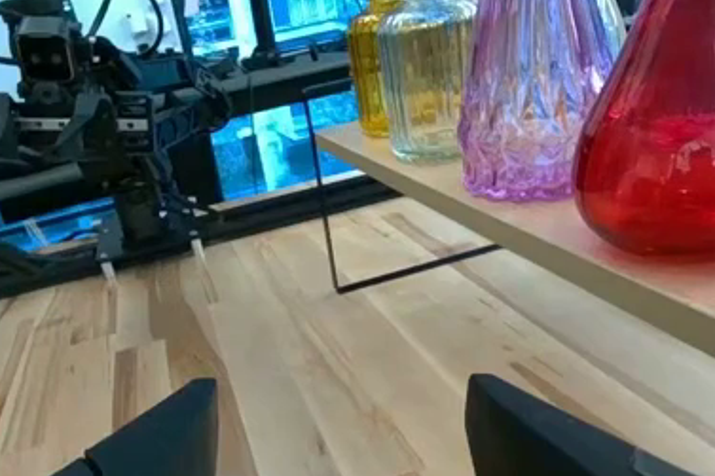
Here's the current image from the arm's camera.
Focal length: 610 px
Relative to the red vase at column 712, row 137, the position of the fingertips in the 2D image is lower.
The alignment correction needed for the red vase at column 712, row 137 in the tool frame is 11 centimetres right and 4 centimetres up.
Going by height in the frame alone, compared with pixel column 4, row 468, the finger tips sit higher.
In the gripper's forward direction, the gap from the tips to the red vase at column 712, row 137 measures 8 centimetres.
